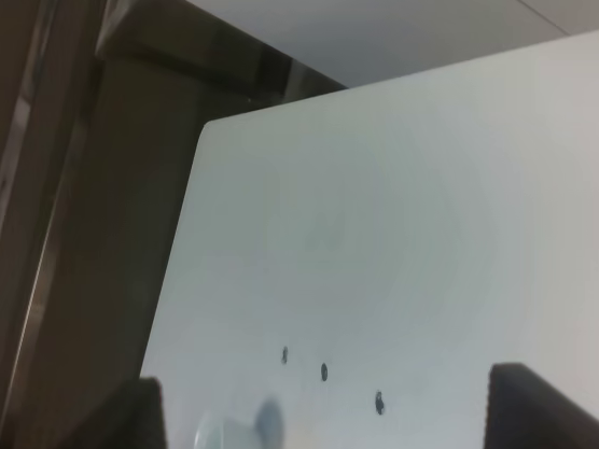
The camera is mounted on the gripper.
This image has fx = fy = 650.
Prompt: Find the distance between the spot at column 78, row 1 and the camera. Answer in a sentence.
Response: The distance from the camera to the spot at column 78, row 1 comes out to 152.0cm.

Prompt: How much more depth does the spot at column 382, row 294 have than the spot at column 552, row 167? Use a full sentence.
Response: The depth gap between the spot at column 552, row 167 and the farther spot at column 382, row 294 is 9.2cm.

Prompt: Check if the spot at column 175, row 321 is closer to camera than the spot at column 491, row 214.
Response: No.

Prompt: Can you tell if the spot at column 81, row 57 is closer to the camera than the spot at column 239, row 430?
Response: No.

